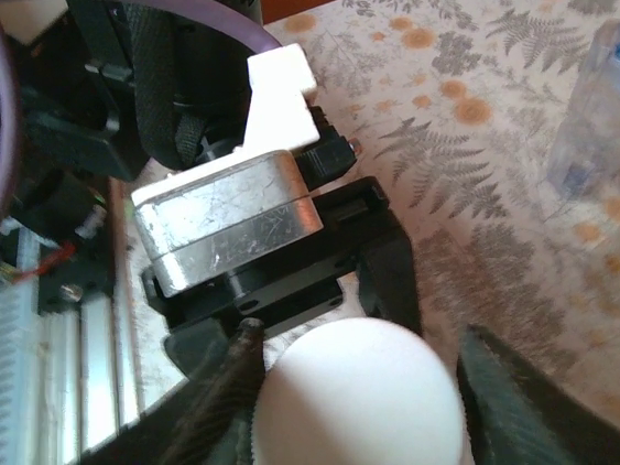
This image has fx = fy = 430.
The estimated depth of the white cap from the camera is 79mm.
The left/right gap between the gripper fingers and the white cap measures 1mm to the left.
